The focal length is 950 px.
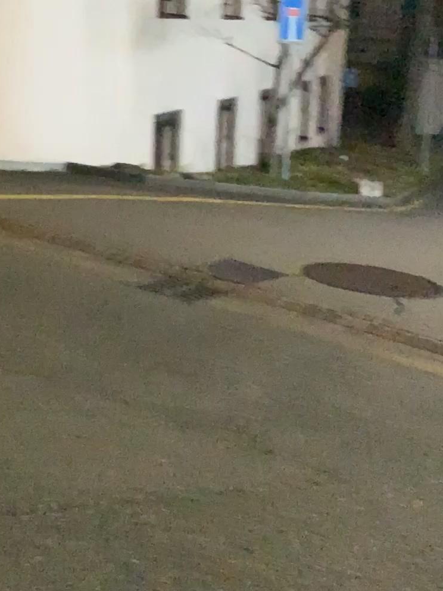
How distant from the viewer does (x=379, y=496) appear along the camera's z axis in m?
3.53

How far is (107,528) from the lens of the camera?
124 inches

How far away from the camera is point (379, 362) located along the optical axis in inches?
194

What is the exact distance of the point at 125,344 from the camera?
4852mm

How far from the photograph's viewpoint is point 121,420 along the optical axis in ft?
13.0

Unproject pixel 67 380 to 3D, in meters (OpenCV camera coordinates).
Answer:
(-0.70, 0.38, 4.33)

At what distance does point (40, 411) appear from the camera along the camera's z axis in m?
3.97

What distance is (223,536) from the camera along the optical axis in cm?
316

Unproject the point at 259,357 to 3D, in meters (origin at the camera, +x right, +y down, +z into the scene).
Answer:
(0.19, 0.31, 4.85)

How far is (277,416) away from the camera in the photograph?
416cm

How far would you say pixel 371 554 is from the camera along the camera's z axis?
10.3ft
